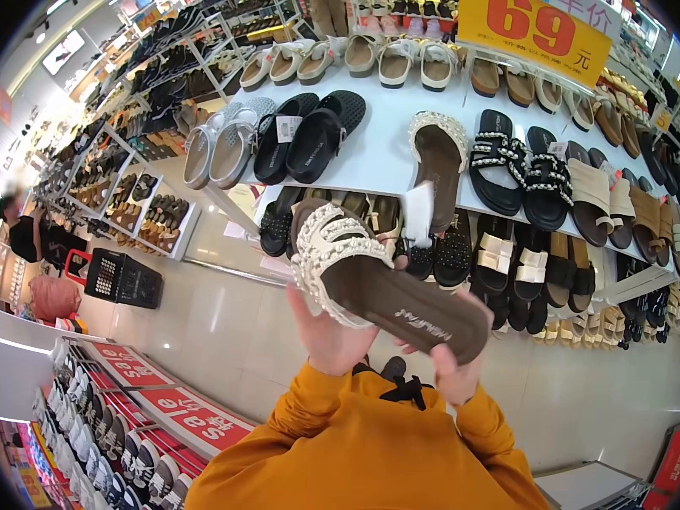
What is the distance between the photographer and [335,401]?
0.350 meters

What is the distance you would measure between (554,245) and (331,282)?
68.6 cm

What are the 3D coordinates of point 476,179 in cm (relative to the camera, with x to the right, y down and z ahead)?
(20.8, -11.8, 35.0)

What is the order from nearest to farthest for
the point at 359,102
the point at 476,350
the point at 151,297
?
the point at 476,350, the point at 359,102, the point at 151,297

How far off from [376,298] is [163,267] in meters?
2.189

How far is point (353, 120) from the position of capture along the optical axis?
1.371 feet

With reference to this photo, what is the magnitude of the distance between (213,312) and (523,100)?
2.084 m

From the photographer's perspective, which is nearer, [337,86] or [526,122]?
[526,122]

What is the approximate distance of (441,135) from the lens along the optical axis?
0.388 m

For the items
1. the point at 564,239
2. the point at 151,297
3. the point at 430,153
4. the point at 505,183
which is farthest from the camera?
the point at 151,297

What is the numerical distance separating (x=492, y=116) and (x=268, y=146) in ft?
1.420

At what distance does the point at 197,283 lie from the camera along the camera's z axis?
1818 mm

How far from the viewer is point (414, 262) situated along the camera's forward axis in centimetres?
61.1

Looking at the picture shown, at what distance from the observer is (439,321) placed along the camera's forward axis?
0.217m

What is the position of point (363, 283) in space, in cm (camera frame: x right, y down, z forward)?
(2.4, 2.8, 25.7)

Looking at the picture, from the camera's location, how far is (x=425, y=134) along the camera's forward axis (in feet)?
1.309

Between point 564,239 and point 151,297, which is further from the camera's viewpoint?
point 151,297

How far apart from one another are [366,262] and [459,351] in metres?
0.125

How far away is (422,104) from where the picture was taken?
45.0 centimetres

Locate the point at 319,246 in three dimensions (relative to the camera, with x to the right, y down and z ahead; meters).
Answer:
(-0.018, -0.008, 0.226)

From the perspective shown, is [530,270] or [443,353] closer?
[443,353]

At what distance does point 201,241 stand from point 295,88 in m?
1.792

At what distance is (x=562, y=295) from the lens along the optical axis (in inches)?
20.48
